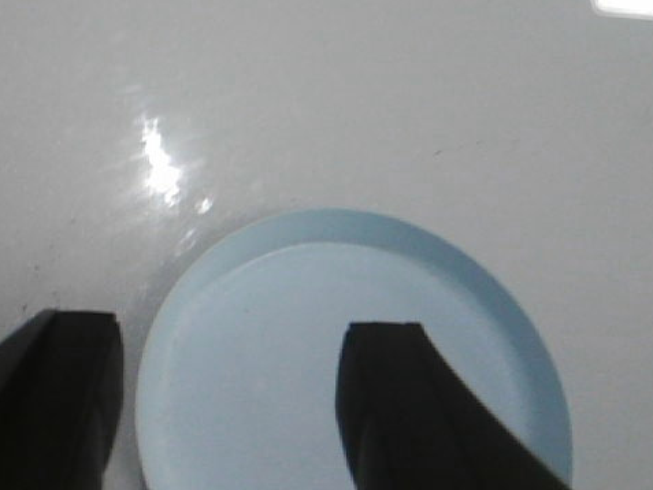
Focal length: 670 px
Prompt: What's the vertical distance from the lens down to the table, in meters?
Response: 0.309 m

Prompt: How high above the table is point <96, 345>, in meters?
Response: 0.205 m

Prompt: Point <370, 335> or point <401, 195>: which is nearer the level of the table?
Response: Point <401, 195>

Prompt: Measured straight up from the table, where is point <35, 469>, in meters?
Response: 0.222 m

